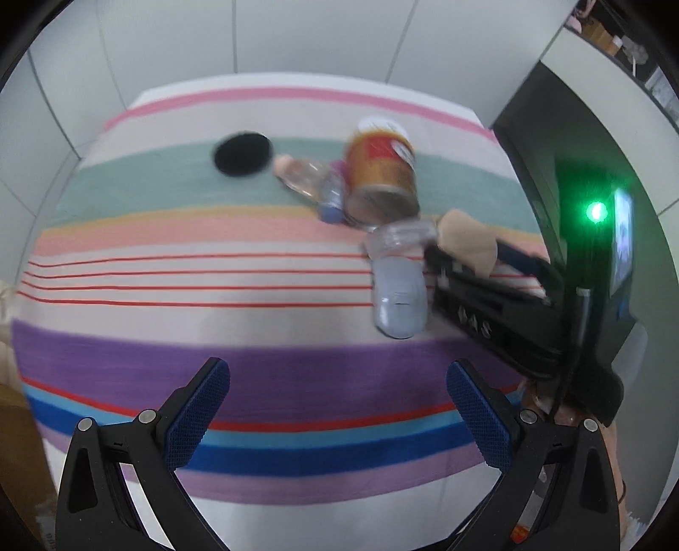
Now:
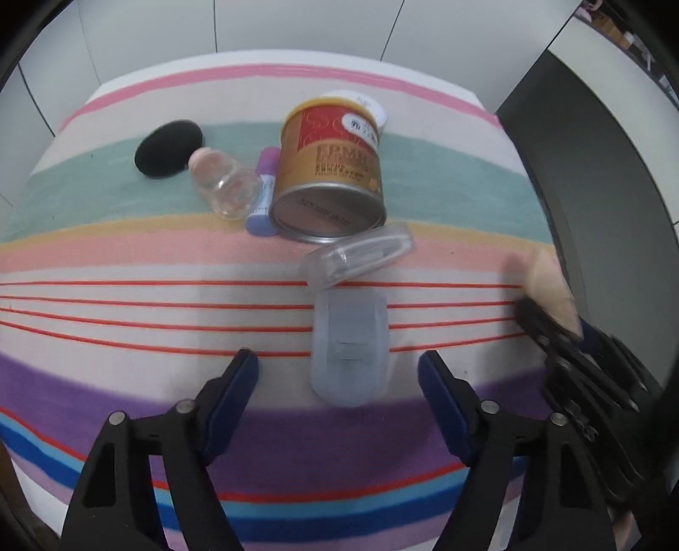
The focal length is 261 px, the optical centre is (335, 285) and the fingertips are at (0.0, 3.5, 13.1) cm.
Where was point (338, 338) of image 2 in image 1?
[393, 290]
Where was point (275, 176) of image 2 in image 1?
[344, 181]
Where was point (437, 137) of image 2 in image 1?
[447, 153]
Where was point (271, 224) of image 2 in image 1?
[342, 214]
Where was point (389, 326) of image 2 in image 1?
[424, 284]
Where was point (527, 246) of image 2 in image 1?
[519, 235]
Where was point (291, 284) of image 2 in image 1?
[355, 256]
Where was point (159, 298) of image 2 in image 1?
[254, 267]
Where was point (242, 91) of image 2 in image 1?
[292, 111]
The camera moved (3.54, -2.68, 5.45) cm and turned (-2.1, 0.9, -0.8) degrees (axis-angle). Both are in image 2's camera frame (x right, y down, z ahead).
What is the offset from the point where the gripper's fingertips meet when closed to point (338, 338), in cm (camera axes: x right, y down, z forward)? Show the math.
Match in image 1: (393, 290)
Lens distortion: small
Without the rotation = (393, 290) rotated by (2.1, -0.9, 0.8) degrees = (389, 281)
Shift in y = 281 - 338 = -57 px
Pixels from centre = 281 - 285 = -4 px
Depth = (focal length * move down - pixels from centre * move ahead) / shift = (261 * (-2.68) - (-4) * 5.45) / (-57) = (-699.48 - (-21.8)) / (-57) = -677.68 / (-57) = 11.9 cm
Right of the camera = (x - centre x) * depth / focal length = (338 - 335) * 11.9 / 261 = 0.1 cm
Down from the camera = (y - centre y) * depth / focal length = (338 - 285) * 11.9 / 261 = 2.4 cm
Offset = (right, down, depth) - fingertips = (0.1, 2.4, 11.9) - (0.0, 3.5, 13.1) = (0.1, -1.1, -1.2) cm
Between the fingers? maybe
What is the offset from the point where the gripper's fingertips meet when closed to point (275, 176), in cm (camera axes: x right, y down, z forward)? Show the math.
Match in image 1: (344, 181)
Lens distortion: too large to triangulate
Depth by eye ~ 13.5 cm
Right of the camera ~ -3.4 cm
Down from the camera ~ -6.2 cm
Offset = (right, down, depth) - fingertips = (-3.4, -6.2, 13.5) - (0.0, 3.5, 13.1) = (-3.4, -9.7, 0.4) cm
Between the fingers? no
